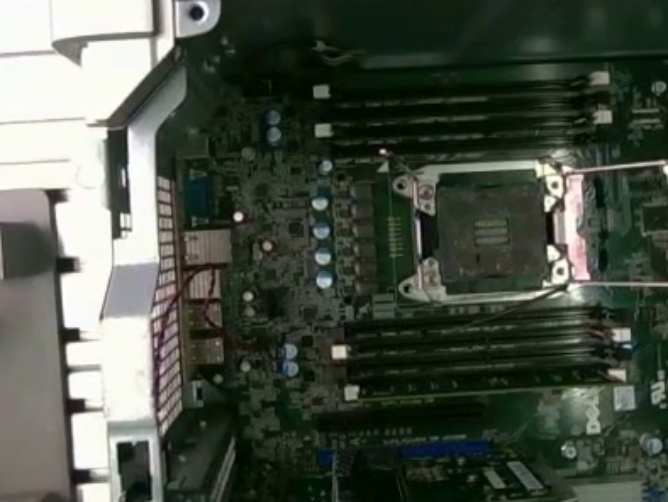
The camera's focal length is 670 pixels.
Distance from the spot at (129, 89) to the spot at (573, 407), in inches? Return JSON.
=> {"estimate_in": 11.3}
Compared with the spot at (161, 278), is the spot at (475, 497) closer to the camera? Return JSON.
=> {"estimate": false}
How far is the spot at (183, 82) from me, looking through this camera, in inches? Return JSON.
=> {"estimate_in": 8.9}
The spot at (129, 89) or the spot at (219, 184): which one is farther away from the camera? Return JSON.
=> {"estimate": "spot at (219, 184)"}
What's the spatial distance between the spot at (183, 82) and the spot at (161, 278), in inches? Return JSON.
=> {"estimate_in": 2.7}
